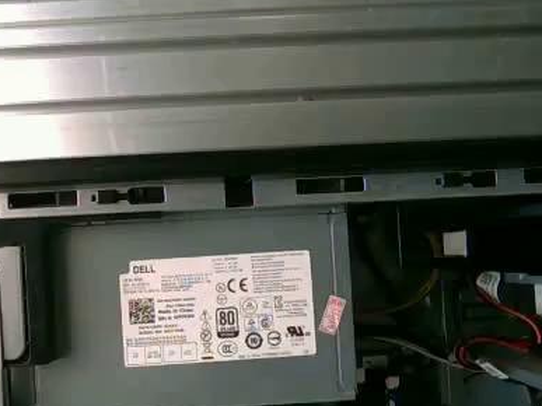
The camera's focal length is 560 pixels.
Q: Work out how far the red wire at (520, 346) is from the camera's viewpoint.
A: Roughly 30.2 cm.
